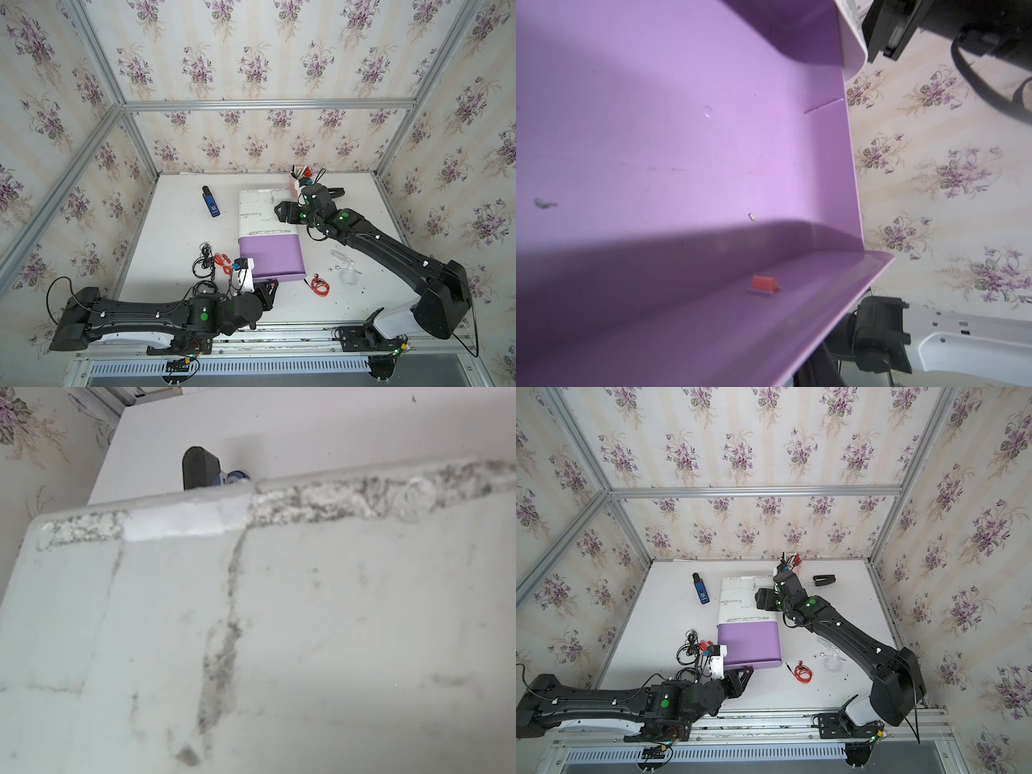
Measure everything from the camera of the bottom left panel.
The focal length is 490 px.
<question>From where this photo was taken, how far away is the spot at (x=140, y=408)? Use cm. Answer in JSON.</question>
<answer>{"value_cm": 72.3}</answer>
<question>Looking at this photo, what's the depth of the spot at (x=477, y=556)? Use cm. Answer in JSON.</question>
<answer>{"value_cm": 8.8}</answer>
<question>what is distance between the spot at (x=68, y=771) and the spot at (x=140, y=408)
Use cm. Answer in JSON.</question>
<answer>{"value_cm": 64.5}</answer>
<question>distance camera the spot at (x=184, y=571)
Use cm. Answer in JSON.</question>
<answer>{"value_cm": 13.8}</answer>
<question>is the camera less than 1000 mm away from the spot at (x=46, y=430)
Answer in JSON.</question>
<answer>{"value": true}</answer>
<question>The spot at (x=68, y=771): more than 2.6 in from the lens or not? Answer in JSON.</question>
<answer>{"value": true}</answer>
